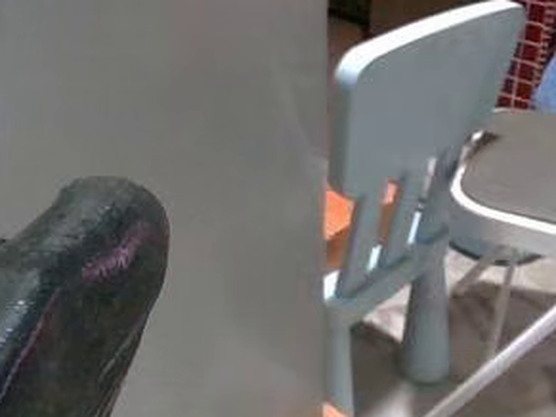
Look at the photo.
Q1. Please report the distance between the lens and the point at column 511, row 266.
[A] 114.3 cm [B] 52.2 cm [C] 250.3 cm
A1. A

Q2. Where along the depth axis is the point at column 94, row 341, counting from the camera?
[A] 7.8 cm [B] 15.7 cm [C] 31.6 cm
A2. A

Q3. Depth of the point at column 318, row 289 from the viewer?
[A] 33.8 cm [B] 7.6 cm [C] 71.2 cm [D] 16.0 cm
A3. C

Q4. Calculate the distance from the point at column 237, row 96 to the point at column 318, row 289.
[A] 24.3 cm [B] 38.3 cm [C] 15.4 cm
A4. A

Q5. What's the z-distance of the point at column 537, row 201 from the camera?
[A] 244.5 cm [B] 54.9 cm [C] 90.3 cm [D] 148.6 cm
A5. C

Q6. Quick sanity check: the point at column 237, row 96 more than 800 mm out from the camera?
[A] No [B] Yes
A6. A

